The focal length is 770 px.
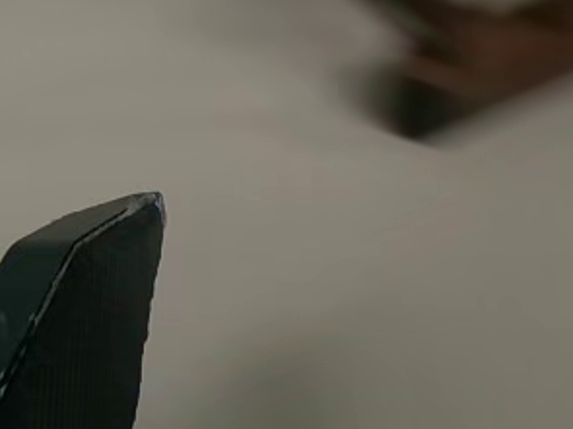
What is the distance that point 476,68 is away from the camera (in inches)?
7.53

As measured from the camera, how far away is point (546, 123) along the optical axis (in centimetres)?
20.5

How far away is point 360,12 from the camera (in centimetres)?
23.3

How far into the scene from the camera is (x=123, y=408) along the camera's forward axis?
0.088 metres

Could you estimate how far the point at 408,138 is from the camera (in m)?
0.196

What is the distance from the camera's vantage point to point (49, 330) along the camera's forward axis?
7.0cm

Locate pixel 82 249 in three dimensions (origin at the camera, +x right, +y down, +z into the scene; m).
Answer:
(-0.020, 0.003, 0.077)

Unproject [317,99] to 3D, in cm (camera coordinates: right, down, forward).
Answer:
(0.8, -3.1, 20.3)

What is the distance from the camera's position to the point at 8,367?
6.4 cm

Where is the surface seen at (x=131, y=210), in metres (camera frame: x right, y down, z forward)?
(-0.018, -0.001, 0.092)

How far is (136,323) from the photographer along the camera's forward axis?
0.094 metres

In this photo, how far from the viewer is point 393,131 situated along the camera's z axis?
19.8 cm
